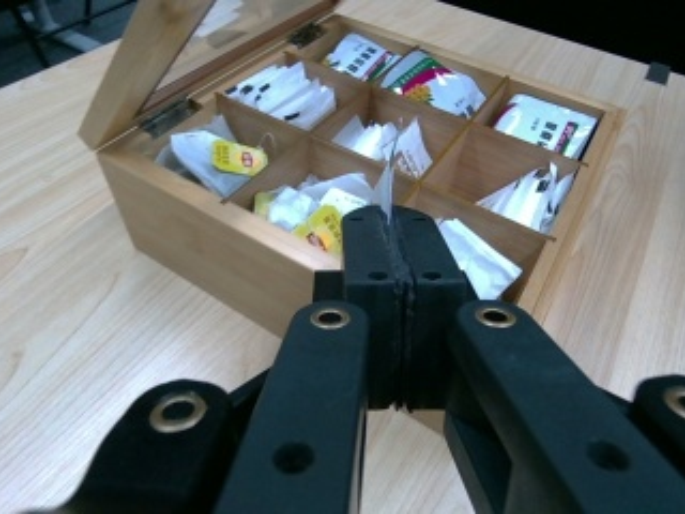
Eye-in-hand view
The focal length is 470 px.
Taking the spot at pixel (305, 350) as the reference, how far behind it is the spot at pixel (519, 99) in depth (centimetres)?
approximately 24.7 centimetres
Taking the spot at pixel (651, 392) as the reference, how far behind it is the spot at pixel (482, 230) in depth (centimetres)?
approximately 17.4 centimetres
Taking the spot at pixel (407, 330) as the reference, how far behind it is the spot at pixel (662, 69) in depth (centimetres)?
approximately 41.7 centimetres
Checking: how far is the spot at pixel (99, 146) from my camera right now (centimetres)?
approximately 24.0 centimetres
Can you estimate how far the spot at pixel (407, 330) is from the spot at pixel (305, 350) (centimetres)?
approximately 2.3 centimetres
